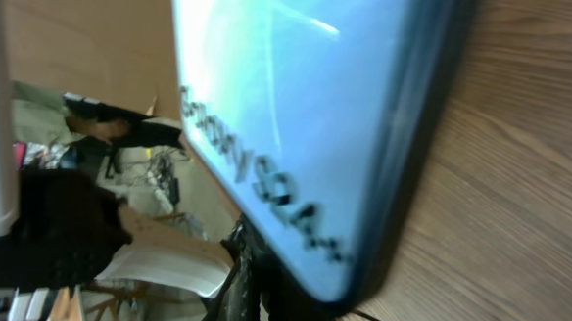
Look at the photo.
Q1. How far away from the viewer does the spot at pixel <433, 303> sit? In centimetres, please.
A1. ~40.8 cm

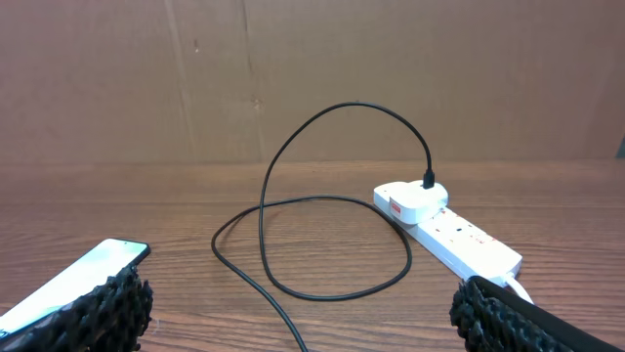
Q2. How far away from the viewer does the spot at pixel <236, 104> sit? In centimetres, please.
A2. ~60.7 cm

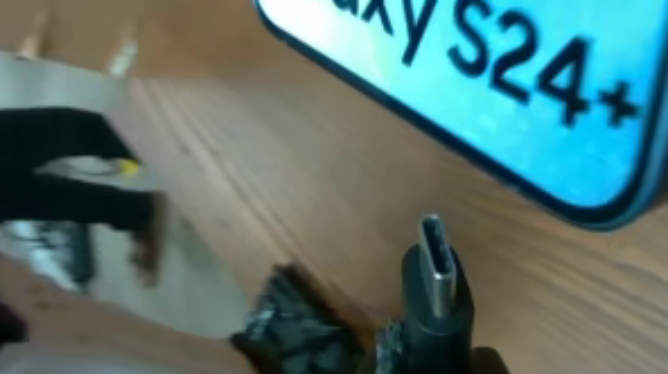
Q3. How far away from the viewer does the spot at pixel <592, 285> sit? In centimetres, please.
A3. ~48.2 cm

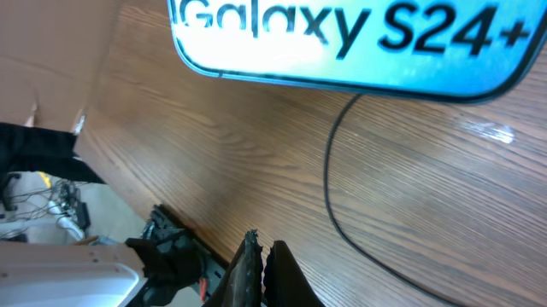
Q4. How far away from the viewer does the spot at pixel <85, 69> sit? In centimetres, please.
A4. ~72.3 cm

